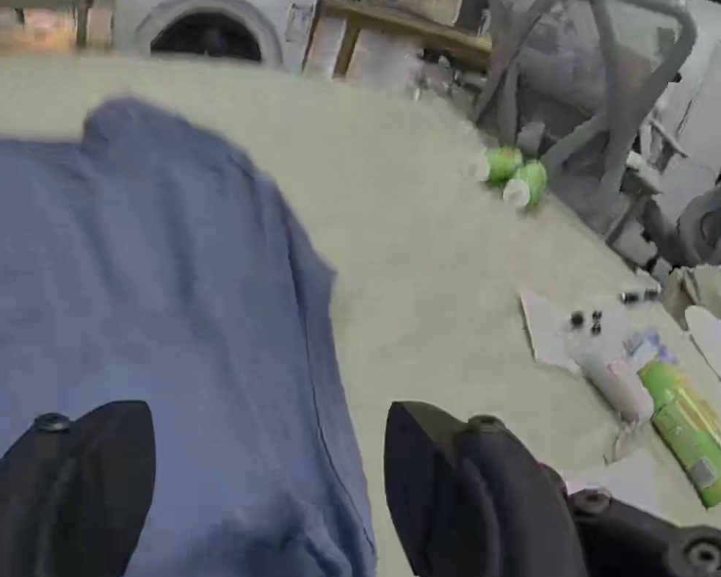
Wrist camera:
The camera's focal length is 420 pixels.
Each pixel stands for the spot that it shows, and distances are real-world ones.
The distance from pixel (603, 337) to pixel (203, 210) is 37.8cm.
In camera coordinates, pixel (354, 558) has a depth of 17.6cm.
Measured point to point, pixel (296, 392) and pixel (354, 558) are 10.6cm apart.
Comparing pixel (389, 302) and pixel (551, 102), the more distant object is pixel (551, 102).
